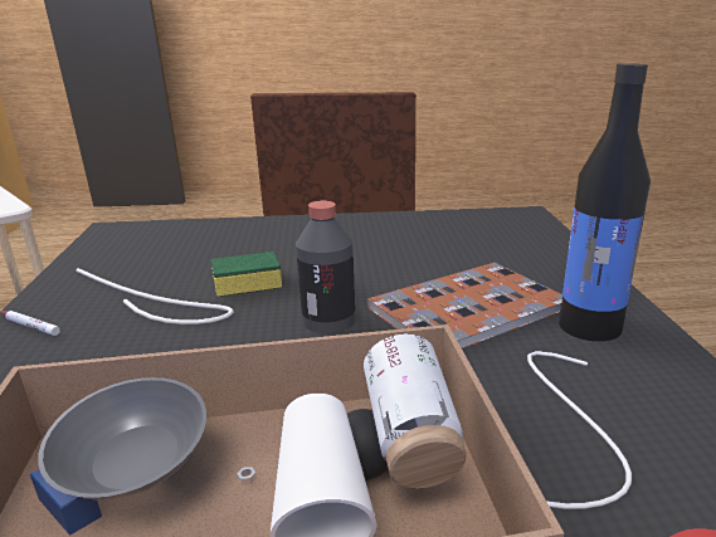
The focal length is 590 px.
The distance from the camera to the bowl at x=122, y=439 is 48 centimeters.
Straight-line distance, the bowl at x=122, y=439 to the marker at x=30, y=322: 34 centimeters.
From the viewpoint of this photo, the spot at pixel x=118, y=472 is 45 centimeters away.
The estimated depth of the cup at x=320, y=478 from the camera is 37 centimeters.
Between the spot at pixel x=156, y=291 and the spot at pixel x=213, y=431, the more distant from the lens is the spot at pixel x=156, y=291.
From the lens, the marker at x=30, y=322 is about 74 centimeters away.
